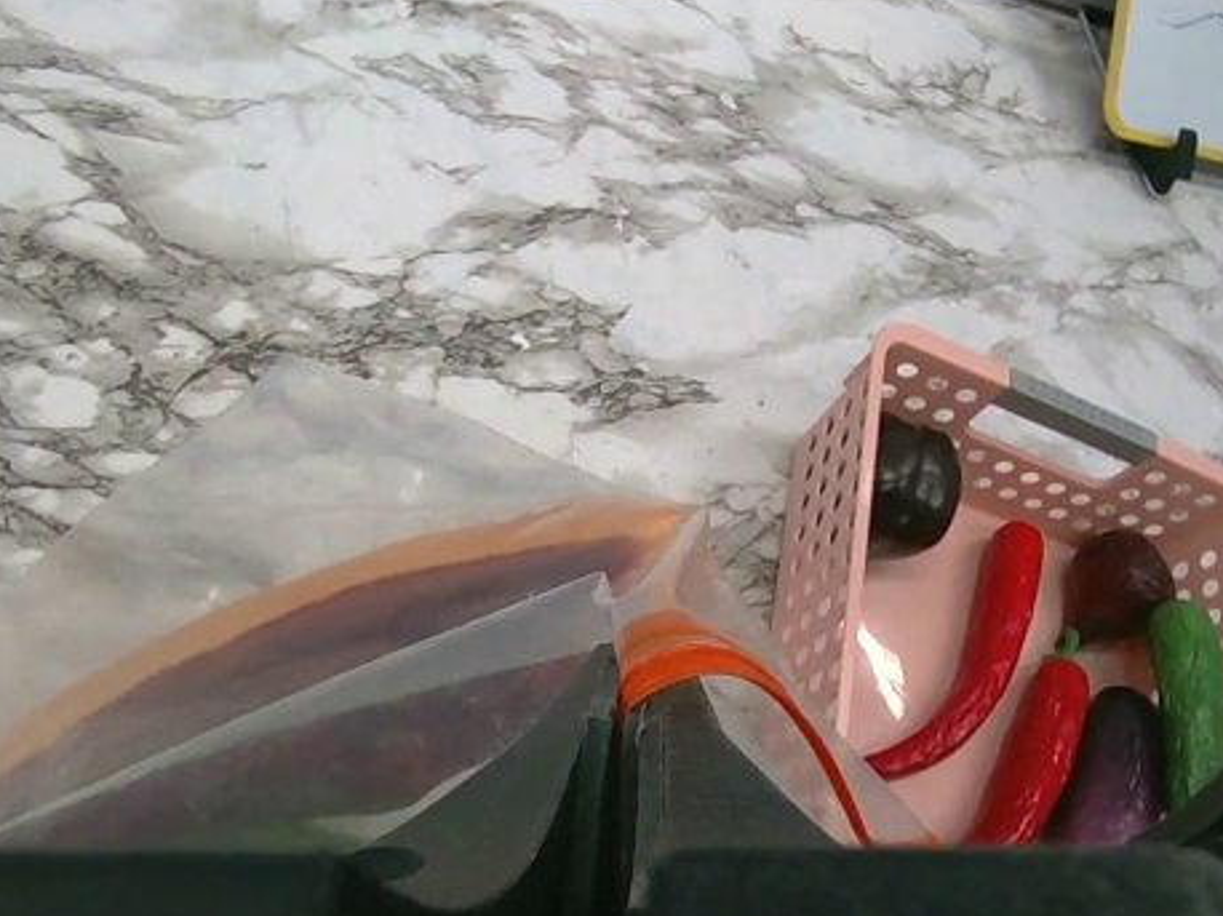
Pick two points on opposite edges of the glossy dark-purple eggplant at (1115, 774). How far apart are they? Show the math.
Real size ≈ 3.6 cm
Endpoints: (1076, 760), (1164, 792)
Size in the image = √((1164 − 1076)² + (792 − 760)²) = 94 px
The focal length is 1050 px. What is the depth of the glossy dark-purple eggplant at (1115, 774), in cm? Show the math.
Distance from the camera = focal length × real size ÷ size in the image = 1050 × 3.6 ÷ 94 = 40.2 cm
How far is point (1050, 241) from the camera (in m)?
0.615
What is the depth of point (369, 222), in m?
0.433
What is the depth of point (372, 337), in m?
0.414
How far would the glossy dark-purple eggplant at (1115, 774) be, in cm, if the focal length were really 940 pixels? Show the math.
Distance from the camera = focal length × real size ÷ size in the image = 940 × 3.6 ÷ 94 = 36.0 cm
